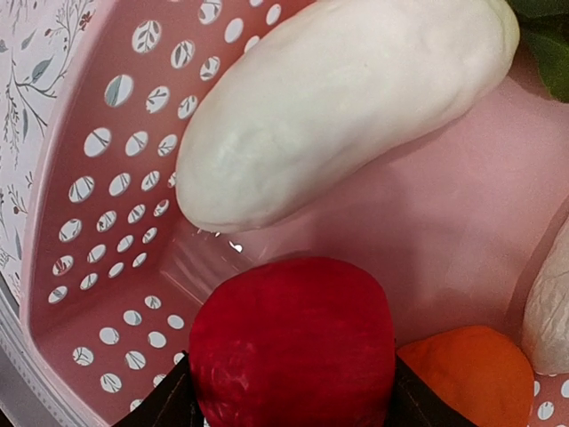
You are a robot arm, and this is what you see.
pixel (499, 36) camera depth = 55 mm
line length pixel (499, 36) to pixel (452, 270) = 96 mm
nearer to lens (pixel (354, 297) / pixel (452, 270)) = pixel (354, 297)
pixel (177, 47) camera range = 69 mm
pixel (406, 108) camera distance = 66 mm
